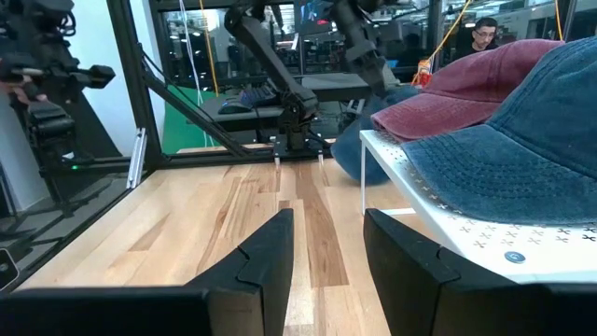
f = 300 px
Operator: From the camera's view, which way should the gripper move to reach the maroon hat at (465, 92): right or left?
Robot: right
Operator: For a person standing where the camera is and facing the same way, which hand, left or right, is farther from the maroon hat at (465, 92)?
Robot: left
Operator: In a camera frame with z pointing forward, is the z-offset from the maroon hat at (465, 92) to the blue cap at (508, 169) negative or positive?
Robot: negative
